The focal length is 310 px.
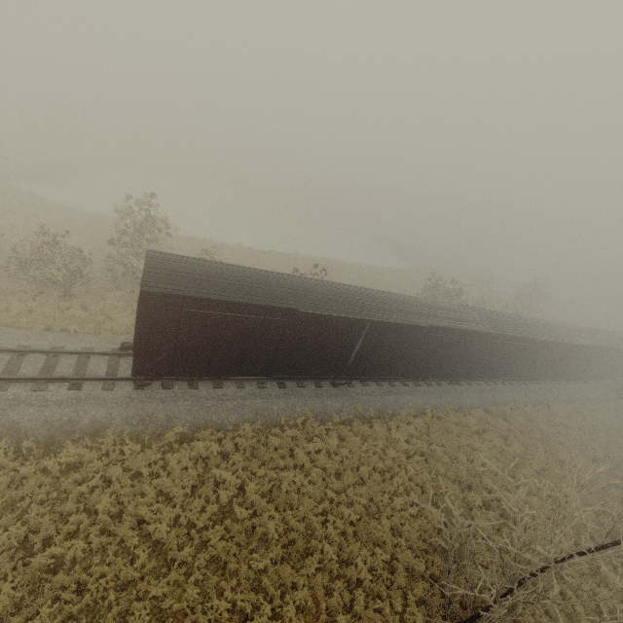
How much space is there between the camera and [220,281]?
38.5ft

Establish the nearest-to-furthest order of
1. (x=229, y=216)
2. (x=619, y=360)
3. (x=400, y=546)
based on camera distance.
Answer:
(x=400, y=546) < (x=619, y=360) < (x=229, y=216)

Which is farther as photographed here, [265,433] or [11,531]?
[265,433]

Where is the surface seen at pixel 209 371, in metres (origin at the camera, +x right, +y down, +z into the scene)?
(-4.12, 2.43, 12.62)

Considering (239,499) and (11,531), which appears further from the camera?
(239,499)

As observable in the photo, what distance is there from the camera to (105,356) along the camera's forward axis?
13320 millimetres

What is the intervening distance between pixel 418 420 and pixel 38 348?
1782 centimetres

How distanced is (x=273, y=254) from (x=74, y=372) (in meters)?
24.2

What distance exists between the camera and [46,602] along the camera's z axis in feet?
23.6

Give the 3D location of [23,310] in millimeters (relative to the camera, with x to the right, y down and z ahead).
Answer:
(-13137, -67, 14227)

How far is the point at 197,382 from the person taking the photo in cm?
1375

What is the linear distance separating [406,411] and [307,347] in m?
7.68

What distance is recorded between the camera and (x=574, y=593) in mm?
11719

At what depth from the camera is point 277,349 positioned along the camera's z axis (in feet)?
43.5

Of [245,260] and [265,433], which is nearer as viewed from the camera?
[265,433]

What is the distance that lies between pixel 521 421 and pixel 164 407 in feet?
71.1

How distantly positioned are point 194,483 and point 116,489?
2.35 meters

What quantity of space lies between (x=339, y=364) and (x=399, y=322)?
3.53m

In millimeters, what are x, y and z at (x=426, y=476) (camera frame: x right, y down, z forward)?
(5138, 7349, 13875)

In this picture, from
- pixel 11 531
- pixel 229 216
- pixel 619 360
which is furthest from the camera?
pixel 229 216
